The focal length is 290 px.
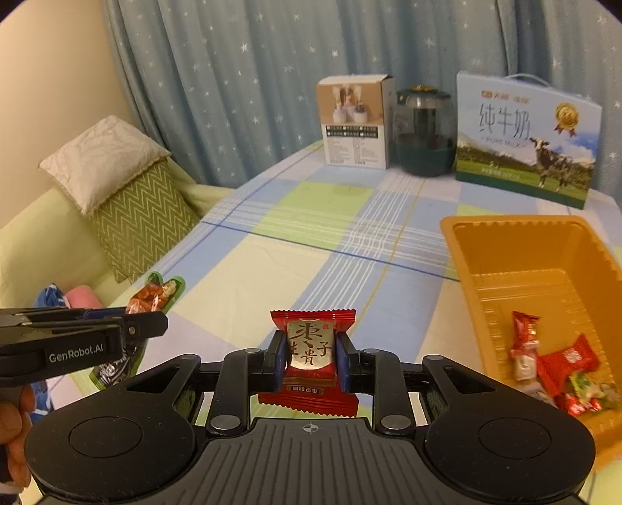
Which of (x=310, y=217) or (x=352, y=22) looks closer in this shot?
(x=310, y=217)

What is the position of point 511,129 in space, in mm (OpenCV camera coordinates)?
(338, -234, 361)

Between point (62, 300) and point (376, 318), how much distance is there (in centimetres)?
102.0

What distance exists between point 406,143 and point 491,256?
29.5 centimetres

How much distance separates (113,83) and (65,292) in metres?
1.034

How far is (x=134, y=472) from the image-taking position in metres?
0.037

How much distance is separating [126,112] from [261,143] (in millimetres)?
854

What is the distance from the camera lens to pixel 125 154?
87.4cm

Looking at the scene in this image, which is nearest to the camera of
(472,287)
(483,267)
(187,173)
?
(472,287)

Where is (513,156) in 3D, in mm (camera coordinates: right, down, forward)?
(354, -196, 386)

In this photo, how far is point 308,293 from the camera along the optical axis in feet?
1.107

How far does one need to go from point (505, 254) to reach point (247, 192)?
470 millimetres

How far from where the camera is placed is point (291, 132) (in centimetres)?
87.8

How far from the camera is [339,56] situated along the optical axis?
609 millimetres

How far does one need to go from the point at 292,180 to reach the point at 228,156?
2.191ft

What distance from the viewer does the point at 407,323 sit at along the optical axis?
0.923 ft

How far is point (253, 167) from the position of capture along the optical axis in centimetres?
110.4

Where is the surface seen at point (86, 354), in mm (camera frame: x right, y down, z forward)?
(-106, 40, 105)

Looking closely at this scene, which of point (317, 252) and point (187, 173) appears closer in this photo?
point (317, 252)

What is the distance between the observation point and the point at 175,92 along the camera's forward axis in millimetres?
988

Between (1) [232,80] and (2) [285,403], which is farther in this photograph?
(1) [232,80]

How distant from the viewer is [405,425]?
5.6 cm

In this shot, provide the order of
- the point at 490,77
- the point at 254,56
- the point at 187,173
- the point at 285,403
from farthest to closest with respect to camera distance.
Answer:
the point at 187,173 > the point at 254,56 > the point at 490,77 > the point at 285,403
